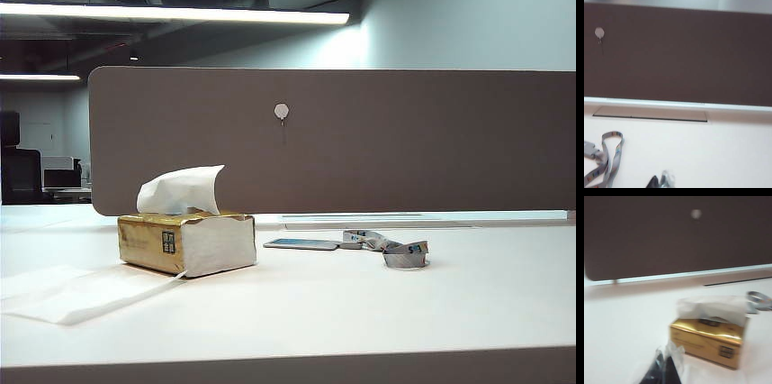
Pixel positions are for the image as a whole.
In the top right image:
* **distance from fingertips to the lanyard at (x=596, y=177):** 335 millimetres.
